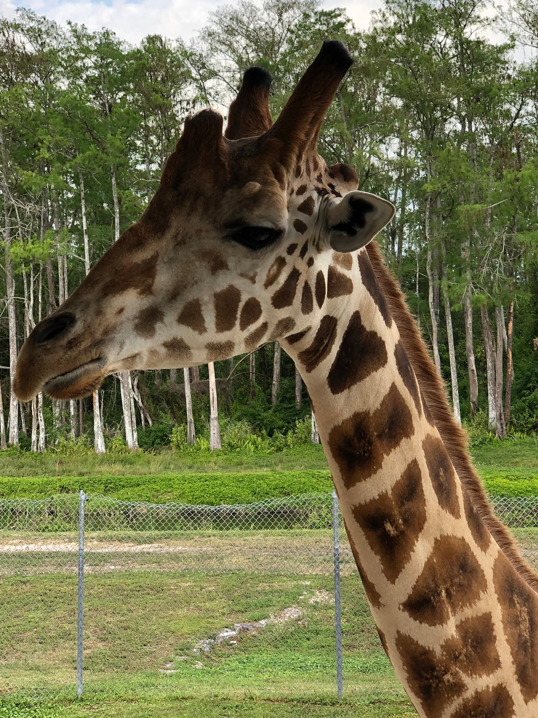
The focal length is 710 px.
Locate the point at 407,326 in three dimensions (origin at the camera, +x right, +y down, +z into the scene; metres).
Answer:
(0.37, -0.09, 1.88)

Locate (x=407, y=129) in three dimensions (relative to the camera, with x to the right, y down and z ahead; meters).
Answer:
(4.84, -8.02, 24.59)

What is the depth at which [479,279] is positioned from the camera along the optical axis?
933 inches

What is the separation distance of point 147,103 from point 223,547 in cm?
1717

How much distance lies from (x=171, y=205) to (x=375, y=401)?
643 mm

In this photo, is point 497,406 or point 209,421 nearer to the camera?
point 497,406

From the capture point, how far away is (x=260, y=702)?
757cm

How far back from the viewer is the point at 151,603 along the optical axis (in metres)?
10.2

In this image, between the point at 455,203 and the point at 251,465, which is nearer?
the point at 251,465

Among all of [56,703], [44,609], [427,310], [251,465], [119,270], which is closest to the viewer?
[119,270]

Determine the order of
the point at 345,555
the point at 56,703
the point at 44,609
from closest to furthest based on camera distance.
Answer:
the point at 56,703, the point at 44,609, the point at 345,555

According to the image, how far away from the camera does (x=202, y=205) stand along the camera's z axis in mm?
1498

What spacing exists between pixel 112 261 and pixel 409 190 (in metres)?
29.7

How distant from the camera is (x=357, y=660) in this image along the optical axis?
349 inches

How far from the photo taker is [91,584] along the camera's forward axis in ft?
35.2

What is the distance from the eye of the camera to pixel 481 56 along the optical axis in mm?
24325

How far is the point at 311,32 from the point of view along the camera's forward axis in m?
24.7

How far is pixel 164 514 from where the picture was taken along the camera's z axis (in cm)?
1515

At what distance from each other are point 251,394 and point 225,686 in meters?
22.9

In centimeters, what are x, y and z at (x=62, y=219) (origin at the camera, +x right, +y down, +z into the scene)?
(-846, -574, 2933)

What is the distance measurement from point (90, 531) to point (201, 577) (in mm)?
4512

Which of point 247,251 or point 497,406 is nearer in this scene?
point 247,251

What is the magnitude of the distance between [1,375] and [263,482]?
2262 centimetres
